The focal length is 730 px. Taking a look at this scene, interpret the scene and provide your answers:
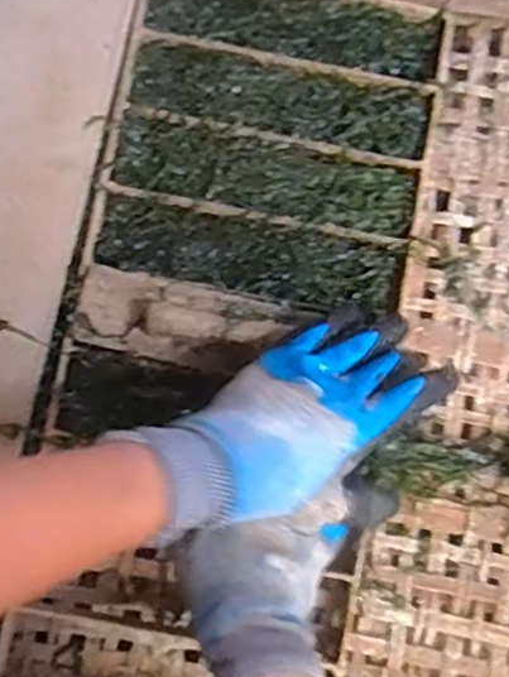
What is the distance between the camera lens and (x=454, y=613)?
510mm

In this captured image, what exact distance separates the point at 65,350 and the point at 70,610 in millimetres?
183

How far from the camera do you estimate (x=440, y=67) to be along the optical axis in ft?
1.782

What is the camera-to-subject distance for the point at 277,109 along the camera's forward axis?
1.751ft

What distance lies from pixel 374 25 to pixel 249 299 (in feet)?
0.751

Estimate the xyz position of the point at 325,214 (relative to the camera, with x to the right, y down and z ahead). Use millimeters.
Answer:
(51, -90, 527)

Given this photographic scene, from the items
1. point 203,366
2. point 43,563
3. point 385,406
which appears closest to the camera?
point 43,563

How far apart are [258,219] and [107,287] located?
0.386ft

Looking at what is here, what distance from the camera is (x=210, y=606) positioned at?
1.368ft

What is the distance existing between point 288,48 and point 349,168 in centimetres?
10.3

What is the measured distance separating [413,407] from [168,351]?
0.562ft

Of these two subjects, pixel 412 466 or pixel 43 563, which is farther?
pixel 412 466

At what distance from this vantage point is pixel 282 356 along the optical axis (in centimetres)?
43.7

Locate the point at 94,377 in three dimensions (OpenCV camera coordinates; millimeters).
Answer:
(-111, 26, 502)

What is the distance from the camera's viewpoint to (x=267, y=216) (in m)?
0.524

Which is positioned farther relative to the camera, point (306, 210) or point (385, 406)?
point (306, 210)

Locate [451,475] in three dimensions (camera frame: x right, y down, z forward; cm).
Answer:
(14.0, 9.7, 51.7)

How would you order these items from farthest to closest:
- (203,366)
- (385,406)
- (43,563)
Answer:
(203,366) > (385,406) > (43,563)

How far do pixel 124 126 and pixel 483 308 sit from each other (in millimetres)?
295

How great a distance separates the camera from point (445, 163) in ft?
1.805

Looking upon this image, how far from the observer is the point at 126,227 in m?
0.527

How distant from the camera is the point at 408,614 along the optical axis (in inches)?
20.03
